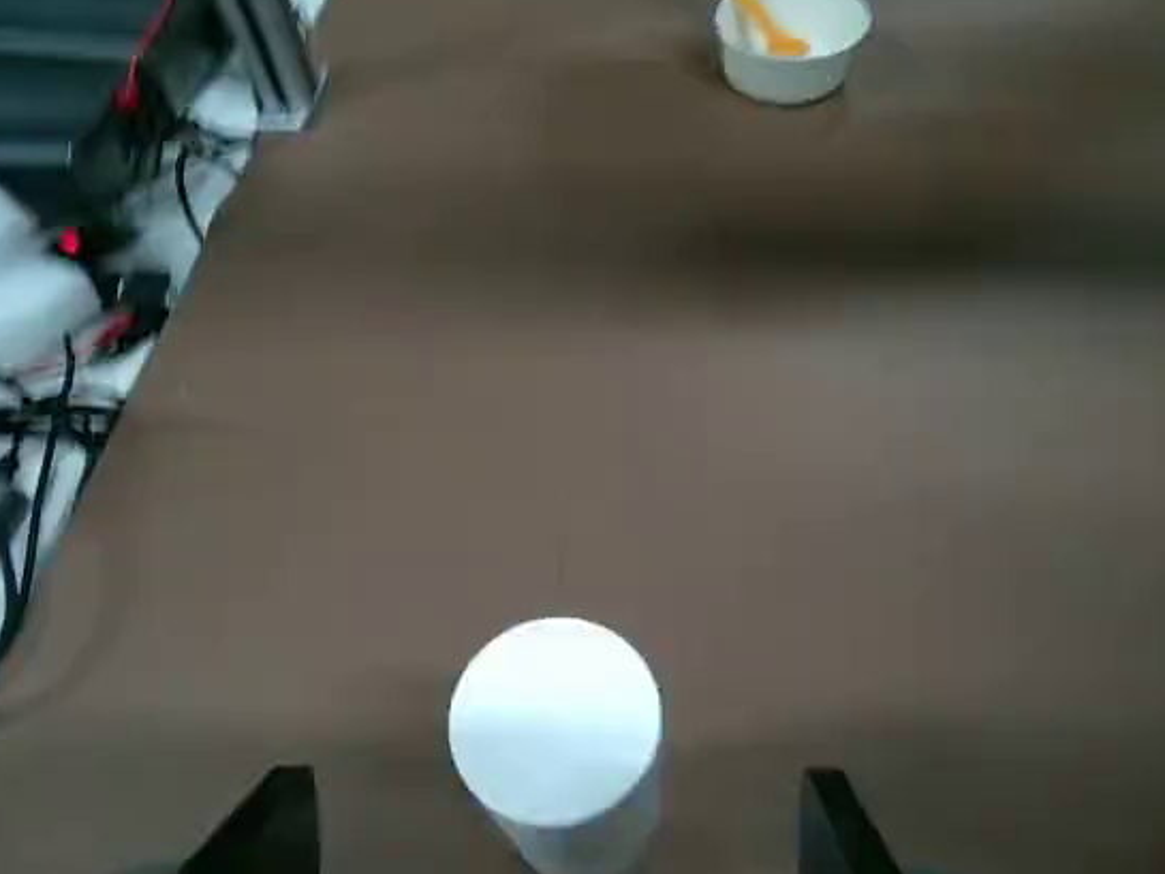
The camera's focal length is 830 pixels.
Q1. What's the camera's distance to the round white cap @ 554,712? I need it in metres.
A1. 0.229 m

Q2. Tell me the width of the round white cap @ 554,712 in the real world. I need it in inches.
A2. 2.3 in

